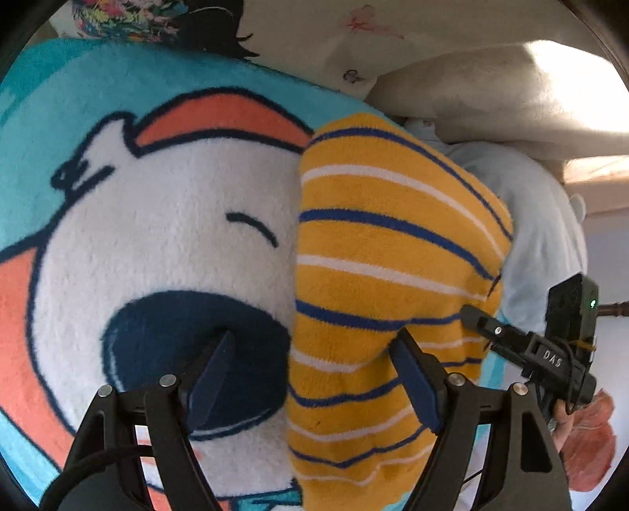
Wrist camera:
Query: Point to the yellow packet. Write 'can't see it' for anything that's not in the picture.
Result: can't see it
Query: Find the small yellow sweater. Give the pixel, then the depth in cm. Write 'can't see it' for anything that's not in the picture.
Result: x=385, y=283, 10.4 cm
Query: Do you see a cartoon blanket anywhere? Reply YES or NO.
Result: YES
